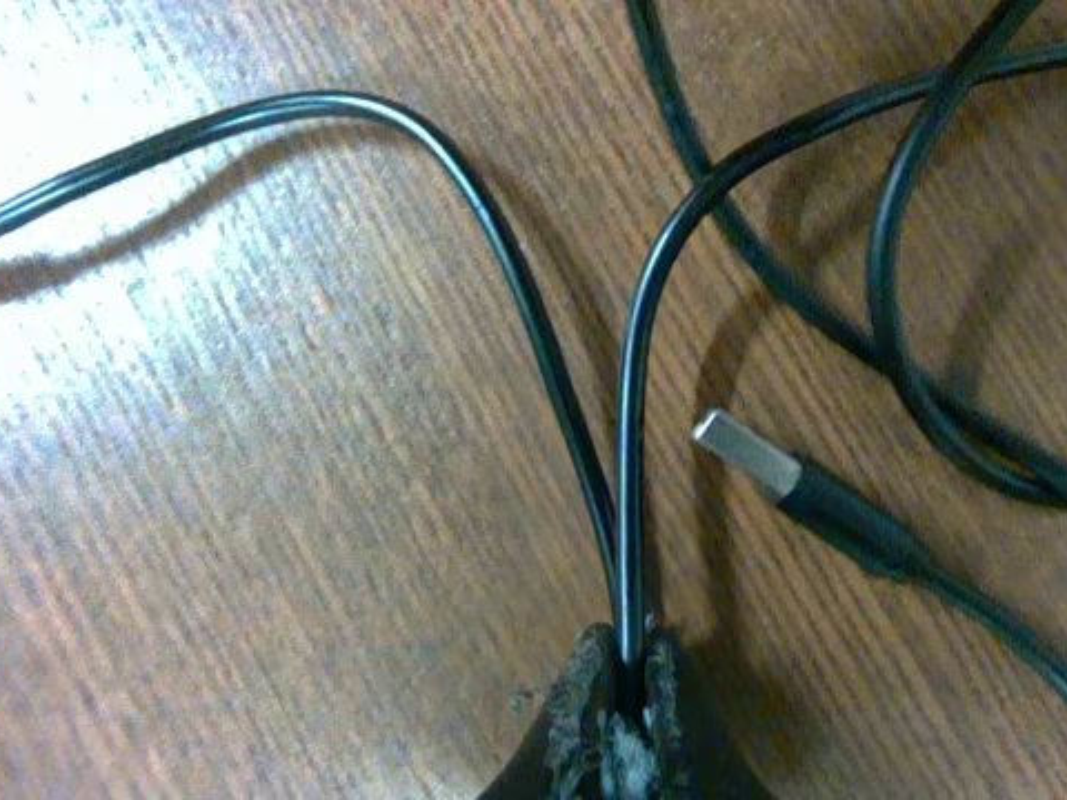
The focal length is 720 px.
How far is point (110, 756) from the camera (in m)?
0.100
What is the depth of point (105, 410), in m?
0.104
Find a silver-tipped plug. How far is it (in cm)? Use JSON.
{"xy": [725, 436], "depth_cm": 9.5}
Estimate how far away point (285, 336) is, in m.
0.104
